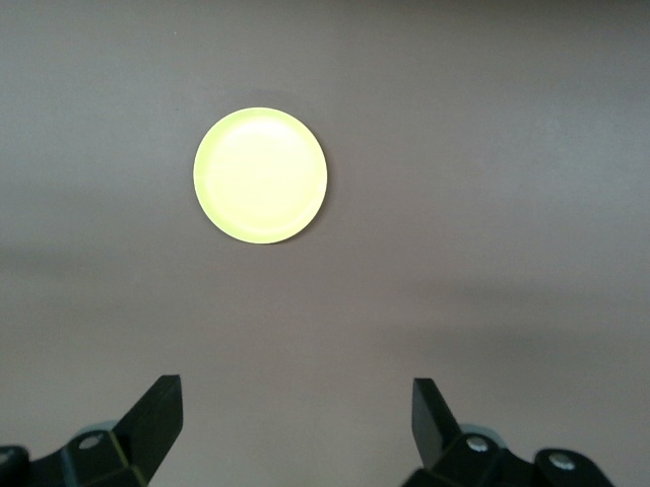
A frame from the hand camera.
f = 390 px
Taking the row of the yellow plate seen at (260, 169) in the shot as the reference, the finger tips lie below it.
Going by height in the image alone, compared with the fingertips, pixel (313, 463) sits lower.
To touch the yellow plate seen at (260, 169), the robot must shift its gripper 79 millimeters left, 119 millimeters up and 405 millimeters forward.
